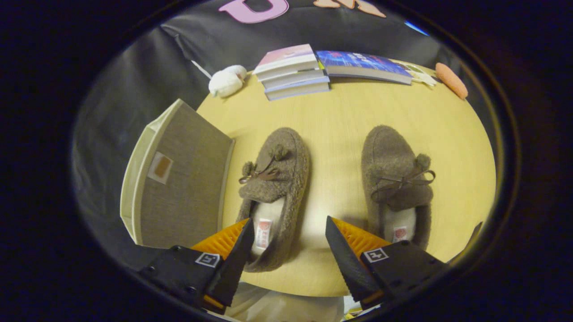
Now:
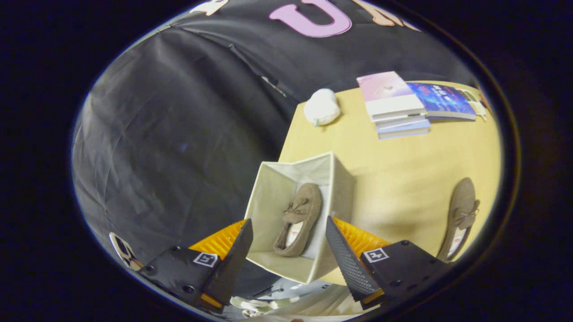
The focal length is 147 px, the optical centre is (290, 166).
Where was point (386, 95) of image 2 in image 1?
[282, 58]
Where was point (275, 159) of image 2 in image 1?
hidden
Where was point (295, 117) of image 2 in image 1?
[207, 95]
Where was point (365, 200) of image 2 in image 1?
[239, 161]
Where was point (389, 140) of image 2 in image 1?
[279, 100]
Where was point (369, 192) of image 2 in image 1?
[245, 153]
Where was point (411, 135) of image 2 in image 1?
[306, 93]
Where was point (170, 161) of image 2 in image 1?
[105, 141]
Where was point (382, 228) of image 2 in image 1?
hidden
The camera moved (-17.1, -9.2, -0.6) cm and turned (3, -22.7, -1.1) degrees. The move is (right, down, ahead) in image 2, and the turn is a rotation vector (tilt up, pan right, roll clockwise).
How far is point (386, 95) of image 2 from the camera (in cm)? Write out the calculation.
In image 1: (282, 58)
Lens distortion: too large to triangulate
Depth ~ 30.4 cm
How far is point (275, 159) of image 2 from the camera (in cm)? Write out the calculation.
In image 1: hidden, so can't triangulate
Depth ~ 80.4 cm
